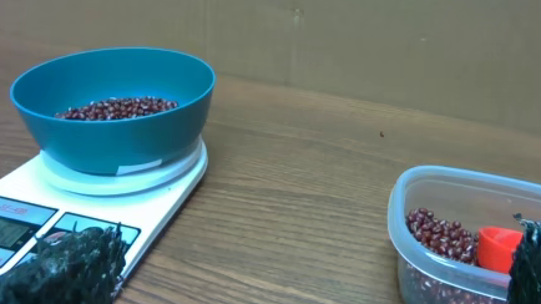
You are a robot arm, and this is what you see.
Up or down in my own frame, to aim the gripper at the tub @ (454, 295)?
Down.
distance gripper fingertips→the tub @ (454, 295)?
20.0 centimeters.
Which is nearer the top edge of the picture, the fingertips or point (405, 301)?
The fingertips.
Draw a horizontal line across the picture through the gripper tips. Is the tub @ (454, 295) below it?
Yes.
